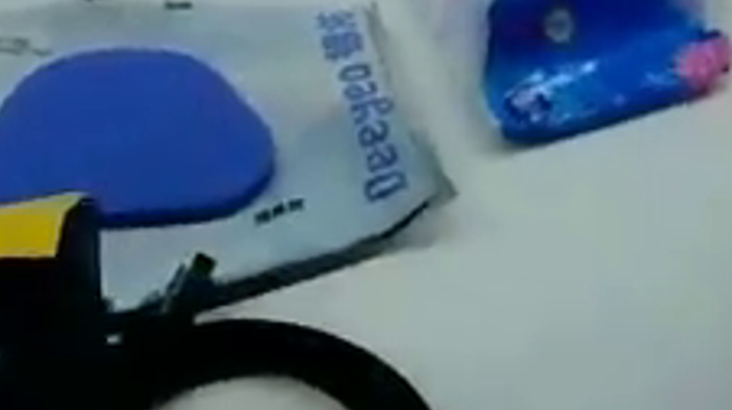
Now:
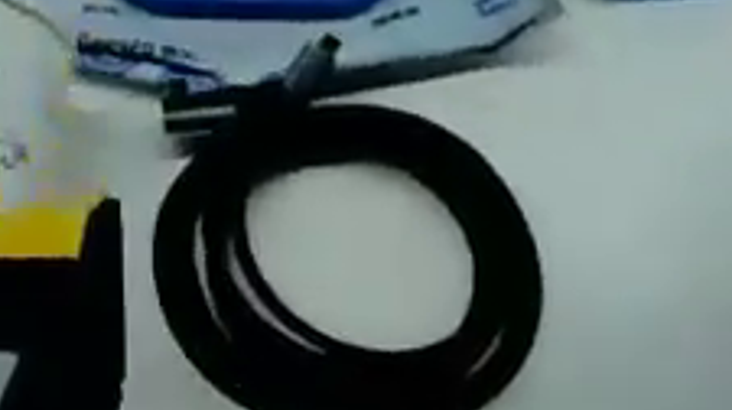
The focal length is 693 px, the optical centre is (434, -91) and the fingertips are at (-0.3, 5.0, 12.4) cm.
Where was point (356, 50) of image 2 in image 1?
[236, 259]
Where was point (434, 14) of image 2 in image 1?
[319, 204]
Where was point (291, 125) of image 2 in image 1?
[180, 340]
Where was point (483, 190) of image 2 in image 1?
[389, 396]
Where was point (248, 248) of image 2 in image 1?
out of view
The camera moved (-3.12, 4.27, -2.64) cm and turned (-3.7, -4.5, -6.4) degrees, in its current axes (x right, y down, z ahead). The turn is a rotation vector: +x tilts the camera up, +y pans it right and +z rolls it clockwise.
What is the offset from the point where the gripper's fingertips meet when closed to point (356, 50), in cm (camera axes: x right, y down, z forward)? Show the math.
In image 1: (236, 259)
Lens distortion: too large to triangulate
Depth ~ 23.3 cm
Right of the camera = (x - centre x) * depth / focal length = (356 - 434) * 23.3 / 693 = -2.6 cm
Down from the camera = (y - centre y) * depth / focal length = (50 - (-91)) * 23.3 / 693 = 4.7 cm
From the fingertips = (right, down, depth) - fingertips = (-2.6, 4.7, 23.3) - (-0.3, 5.0, 12.4) = (-2.3, -0.3, 10.9) cm
Between the fingers? no
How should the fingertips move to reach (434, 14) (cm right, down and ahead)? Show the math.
In image 1: (319, 204)
Lens distortion: too large to triangulate
Depth ~ 25.1 cm
Right of the camera = (x - centre x) * depth / focal length = (434 - 434) * 25.1 / 693 = 0.0 cm
Down from the camera = (y - centre y) * depth / focal length = (14 - (-91)) * 25.1 / 693 = 3.8 cm
From the fingertips = (right, down, depth) - fingertips = (0.0, 3.8, 25.1) - (-0.3, 5.0, 12.4) = (0.3, -1.2, 12.7) cm
Between the fingers? no
